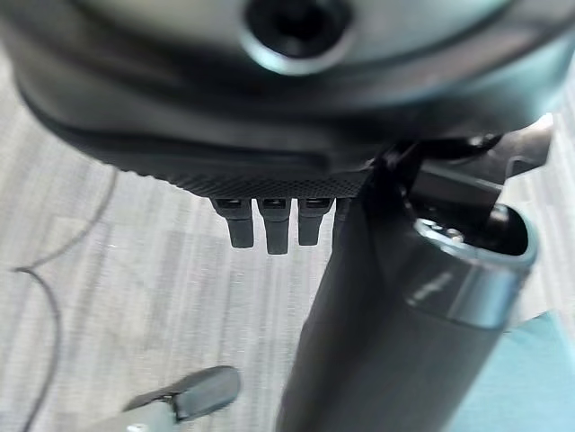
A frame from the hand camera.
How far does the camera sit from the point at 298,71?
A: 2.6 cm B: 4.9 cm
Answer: B
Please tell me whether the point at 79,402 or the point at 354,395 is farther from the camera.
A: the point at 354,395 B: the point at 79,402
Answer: B
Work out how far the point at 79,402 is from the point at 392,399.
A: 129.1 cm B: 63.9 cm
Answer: B
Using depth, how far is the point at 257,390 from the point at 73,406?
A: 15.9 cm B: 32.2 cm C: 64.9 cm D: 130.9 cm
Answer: B
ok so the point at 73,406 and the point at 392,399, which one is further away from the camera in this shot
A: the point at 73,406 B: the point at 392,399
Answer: A
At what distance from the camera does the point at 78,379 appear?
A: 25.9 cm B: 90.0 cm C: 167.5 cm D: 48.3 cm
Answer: D
